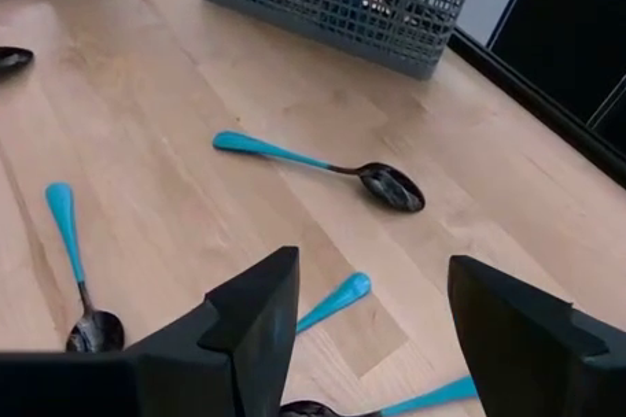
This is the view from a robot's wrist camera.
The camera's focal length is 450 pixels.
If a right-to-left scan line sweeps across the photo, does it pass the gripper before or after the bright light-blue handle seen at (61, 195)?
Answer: Before.
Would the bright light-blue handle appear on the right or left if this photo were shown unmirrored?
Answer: Left.
